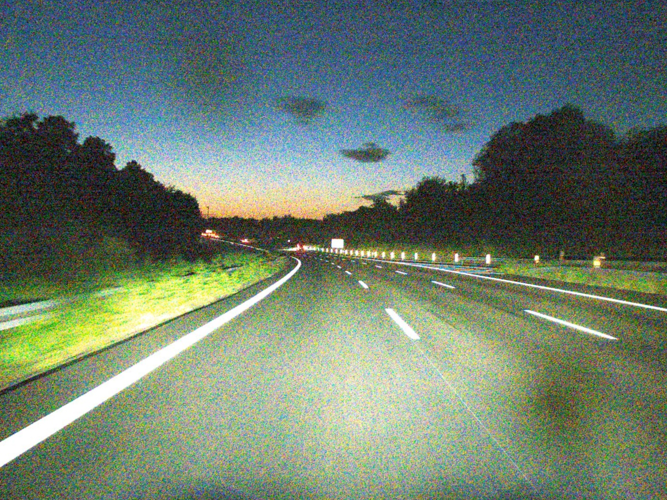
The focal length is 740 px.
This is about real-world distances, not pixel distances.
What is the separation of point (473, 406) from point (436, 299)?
52.3 ft

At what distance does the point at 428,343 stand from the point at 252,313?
6830mm

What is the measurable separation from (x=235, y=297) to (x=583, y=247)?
149 feet

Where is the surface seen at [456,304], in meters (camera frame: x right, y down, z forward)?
(3.51, 1.49, 20.87)

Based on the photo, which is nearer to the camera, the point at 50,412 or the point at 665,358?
the point at 50,412

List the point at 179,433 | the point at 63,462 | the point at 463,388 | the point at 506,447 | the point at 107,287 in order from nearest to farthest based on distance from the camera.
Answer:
the point at 63,462 < the point at 506,447 < the point at 179,433 < the point at 463,388 < the point at 107,287

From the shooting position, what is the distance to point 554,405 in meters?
7.36

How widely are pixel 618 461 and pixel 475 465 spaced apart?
3.56ft

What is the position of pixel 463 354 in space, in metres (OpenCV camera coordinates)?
(1.95, 1.49, 10.96)

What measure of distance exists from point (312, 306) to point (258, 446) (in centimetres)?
1462

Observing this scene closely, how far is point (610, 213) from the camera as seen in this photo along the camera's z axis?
5849 centimetres

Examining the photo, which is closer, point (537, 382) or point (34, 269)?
point (537, 382)

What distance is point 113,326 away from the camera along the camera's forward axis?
13441 millimetres

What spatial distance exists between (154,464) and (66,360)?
6040mm

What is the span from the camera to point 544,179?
6738cm

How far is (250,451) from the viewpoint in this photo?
5.65 meters

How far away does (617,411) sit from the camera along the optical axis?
7125mm

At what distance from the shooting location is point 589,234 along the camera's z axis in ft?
202

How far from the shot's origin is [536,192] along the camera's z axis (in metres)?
71.4

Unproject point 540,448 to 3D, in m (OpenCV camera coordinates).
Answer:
(1.64, 1.51, 5.79)

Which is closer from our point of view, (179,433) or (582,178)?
(179,433)

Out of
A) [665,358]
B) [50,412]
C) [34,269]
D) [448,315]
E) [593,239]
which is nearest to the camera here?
[50,412]

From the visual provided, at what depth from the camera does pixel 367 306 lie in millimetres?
19828
